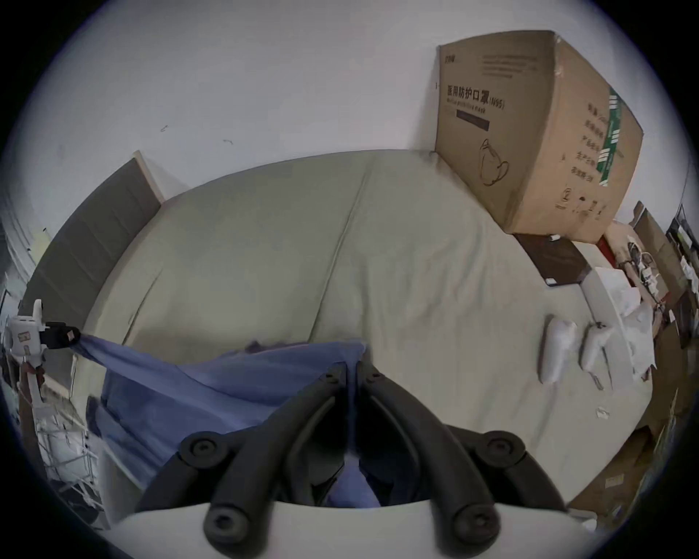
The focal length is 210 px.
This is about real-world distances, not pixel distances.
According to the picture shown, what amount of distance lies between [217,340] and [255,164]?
84.4cm

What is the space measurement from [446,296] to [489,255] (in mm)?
158

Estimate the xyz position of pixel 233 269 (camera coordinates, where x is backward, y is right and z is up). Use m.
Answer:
(-0.392, -0.245, 0.021)

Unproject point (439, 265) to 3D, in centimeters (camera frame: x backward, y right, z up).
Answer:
(-35.2, 16.2, 2.6)

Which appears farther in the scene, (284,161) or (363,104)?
(284,161)

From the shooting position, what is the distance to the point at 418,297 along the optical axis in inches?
12.44

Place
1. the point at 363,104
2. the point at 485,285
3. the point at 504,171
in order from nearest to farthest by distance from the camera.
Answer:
the point at 485,285 < the point at 504,171 < the point at 363,104

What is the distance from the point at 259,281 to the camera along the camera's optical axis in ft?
1.199

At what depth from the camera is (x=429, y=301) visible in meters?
0.310

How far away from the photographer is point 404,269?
1.155ft

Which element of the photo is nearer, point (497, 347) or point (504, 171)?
point (497, 347)

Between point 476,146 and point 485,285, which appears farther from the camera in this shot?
point 476,146

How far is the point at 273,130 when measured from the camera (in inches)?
27.17

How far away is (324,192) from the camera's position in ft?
1.796

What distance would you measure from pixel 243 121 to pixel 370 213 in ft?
2.448

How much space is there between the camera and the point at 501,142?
0.339 meters

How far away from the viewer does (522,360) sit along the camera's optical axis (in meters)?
0.232

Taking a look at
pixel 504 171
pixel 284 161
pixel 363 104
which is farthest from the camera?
pixel 284 161

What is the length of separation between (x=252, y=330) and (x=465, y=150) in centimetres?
75.9

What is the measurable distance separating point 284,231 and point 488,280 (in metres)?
0.434

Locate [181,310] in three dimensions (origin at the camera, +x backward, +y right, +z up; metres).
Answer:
(-0.339, -0.352, -0.064)

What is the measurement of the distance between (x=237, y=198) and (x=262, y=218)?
224mm

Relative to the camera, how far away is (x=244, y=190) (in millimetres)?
639
